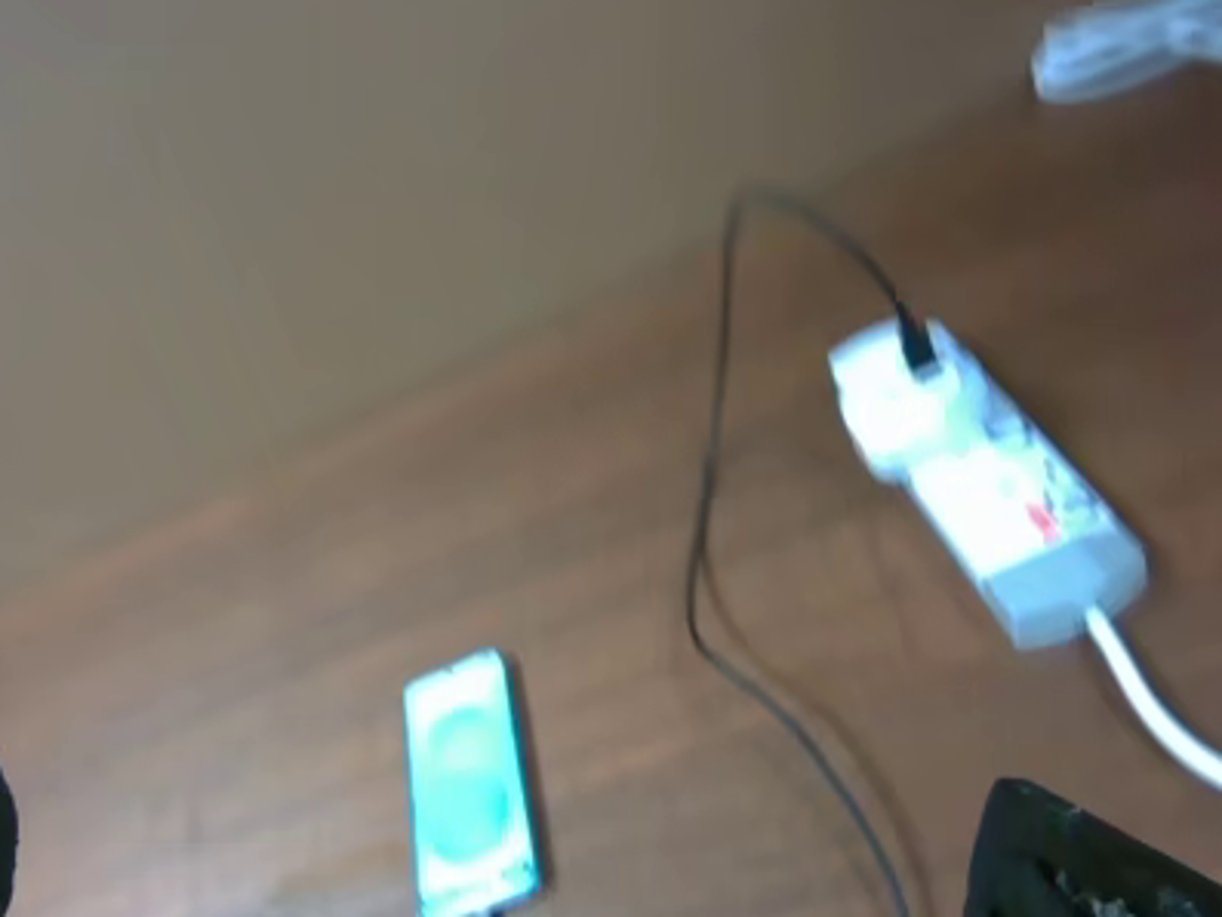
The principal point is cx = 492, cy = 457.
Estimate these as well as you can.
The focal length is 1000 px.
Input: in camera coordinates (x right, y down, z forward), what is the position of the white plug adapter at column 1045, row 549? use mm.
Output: [252, 41, 452]
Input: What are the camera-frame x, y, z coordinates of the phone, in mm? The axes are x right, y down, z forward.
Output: [-7, 211, 508]
